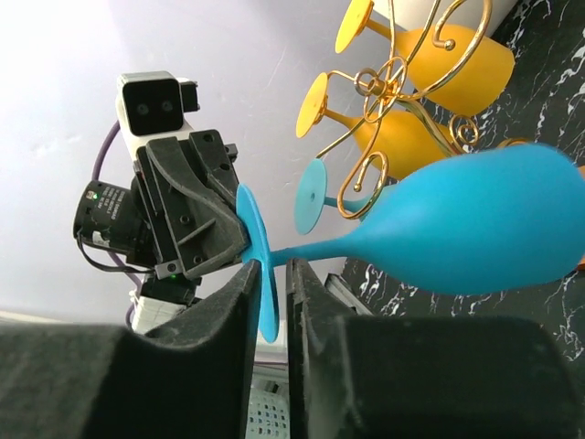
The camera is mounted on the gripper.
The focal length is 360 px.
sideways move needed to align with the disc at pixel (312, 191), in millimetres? right: 30
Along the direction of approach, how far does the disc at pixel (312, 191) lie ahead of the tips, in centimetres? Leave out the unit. 16.6
